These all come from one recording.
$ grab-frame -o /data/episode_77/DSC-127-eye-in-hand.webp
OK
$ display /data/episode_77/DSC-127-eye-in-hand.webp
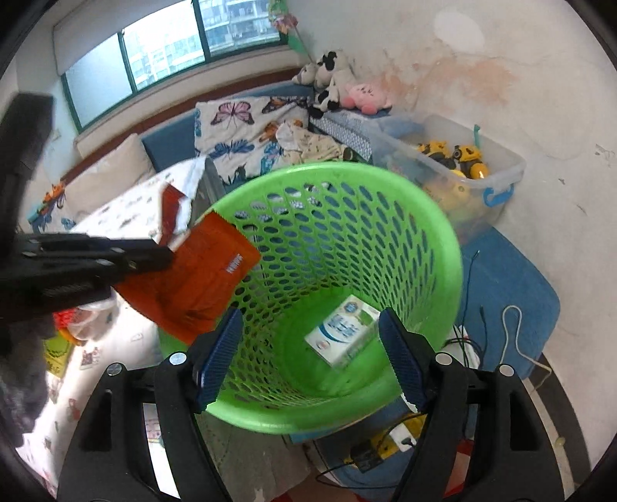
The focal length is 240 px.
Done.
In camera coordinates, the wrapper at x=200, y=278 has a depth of 0.164 m.
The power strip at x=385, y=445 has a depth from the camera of 0.284 m.
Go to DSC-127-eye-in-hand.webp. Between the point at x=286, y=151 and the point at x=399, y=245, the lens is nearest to the point at x=399, y=245.
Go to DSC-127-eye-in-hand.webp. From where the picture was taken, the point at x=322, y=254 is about 0.361 m away.
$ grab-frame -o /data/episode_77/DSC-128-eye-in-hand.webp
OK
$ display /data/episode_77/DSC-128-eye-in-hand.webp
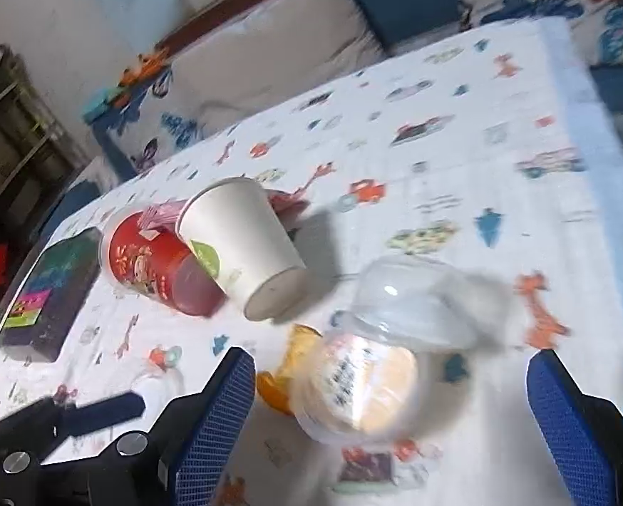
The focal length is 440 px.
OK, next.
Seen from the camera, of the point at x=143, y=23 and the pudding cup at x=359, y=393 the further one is the point at x=143, y=23.
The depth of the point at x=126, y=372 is 0.374 m.
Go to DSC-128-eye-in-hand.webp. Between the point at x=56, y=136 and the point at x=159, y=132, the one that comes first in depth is the point at x=159, y=132.
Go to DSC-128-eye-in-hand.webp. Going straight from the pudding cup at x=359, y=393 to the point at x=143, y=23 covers 1.885 m.
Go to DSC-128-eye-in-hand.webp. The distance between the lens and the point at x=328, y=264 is 0.319 m.
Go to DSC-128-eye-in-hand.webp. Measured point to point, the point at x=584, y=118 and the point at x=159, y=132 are 1.403 m apart.
